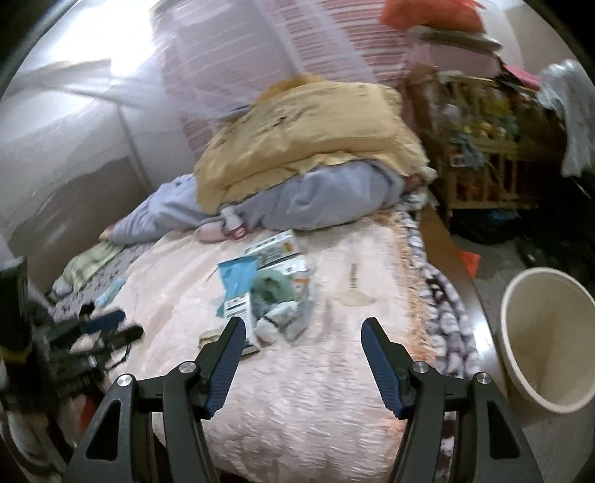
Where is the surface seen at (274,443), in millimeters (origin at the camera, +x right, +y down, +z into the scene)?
(-29, 207, 205)

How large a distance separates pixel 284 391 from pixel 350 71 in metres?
1.672

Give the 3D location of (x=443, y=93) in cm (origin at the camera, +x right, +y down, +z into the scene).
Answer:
(57.0, -68.0, 58.3)

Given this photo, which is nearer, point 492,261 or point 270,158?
point 270,158

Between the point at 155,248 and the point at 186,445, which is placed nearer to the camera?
the point at 186,445

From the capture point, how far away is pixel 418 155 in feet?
1.345

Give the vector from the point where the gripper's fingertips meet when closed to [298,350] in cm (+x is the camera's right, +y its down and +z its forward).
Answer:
(-0.3, 8.3, 17.5)

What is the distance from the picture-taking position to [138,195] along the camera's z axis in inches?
67.20

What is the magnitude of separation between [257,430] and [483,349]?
0.296 metres

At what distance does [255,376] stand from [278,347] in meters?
0.057

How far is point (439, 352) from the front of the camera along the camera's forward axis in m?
0.219

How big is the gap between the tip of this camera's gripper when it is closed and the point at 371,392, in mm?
156

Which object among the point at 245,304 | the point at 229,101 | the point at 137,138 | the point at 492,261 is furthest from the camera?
the point at 137,138

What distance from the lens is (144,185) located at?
1.771 metres

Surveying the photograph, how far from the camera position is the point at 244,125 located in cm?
60.4

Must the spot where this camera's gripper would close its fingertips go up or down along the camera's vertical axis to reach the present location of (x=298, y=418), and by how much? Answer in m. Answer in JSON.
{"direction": "down", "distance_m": 0.137}

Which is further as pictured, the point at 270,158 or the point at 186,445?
the point at 270,158

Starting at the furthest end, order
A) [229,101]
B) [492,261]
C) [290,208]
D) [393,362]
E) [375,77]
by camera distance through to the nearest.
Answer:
[375,77]
[492,261]
[229,101]
[290,208]
[393,362]

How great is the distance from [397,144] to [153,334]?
68.3 cm

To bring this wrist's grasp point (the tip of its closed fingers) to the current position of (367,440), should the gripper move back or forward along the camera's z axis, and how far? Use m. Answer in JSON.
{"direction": "forward", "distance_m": 0.046}

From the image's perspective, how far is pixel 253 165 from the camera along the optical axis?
0.557 metres

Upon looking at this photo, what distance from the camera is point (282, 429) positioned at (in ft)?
0.692

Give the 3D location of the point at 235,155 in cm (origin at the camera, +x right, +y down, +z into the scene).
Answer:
(-17.8, -30.4, 57.8)

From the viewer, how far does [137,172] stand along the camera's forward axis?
1681mm

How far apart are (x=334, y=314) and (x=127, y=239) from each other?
52.19 inches

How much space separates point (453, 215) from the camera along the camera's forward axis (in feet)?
3.082

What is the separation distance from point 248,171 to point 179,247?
42.6 centimetres
